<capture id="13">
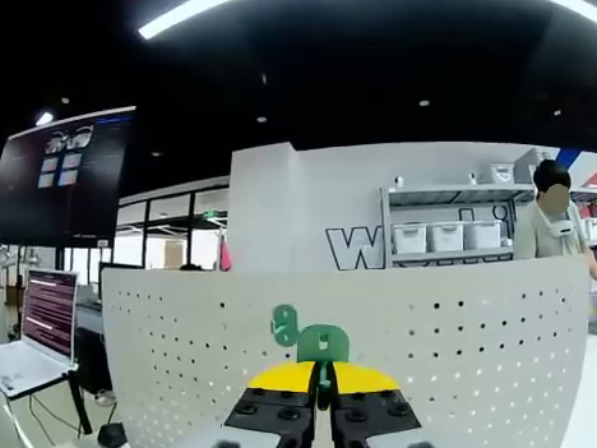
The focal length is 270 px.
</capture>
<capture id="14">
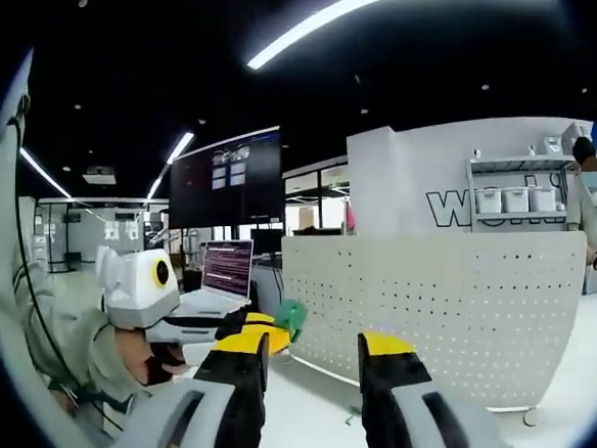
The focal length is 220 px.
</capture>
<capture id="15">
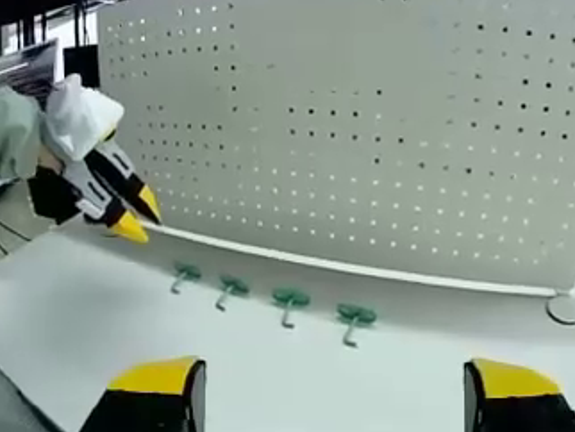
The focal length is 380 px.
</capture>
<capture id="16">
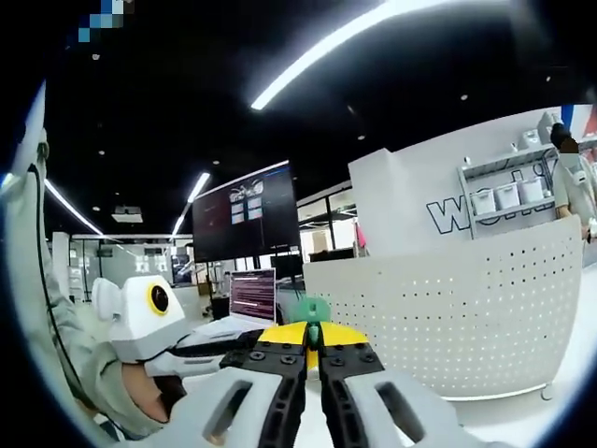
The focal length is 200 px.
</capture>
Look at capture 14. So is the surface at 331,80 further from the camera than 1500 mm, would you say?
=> yep
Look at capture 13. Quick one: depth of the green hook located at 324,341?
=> Looks like 121 mm.
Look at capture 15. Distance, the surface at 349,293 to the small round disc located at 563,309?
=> I'd say 268 mm.
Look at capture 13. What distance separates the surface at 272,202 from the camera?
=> Approximately 2899 mm.
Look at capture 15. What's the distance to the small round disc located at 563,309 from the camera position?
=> Close to 355 mm.
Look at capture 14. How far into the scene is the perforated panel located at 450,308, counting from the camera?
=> 286 mm.
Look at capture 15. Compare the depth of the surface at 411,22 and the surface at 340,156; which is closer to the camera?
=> The surface at 411,22 is closer.
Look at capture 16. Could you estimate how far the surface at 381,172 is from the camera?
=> Looks like 2749 mm.
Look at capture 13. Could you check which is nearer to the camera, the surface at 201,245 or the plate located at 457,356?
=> Closer: the plate located at 457,356
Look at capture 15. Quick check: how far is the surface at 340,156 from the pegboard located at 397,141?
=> It's about 68 mm.
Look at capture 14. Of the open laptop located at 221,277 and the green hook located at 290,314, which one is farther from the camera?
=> the open laptop
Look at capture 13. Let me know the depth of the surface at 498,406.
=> Depth: 181 mm.
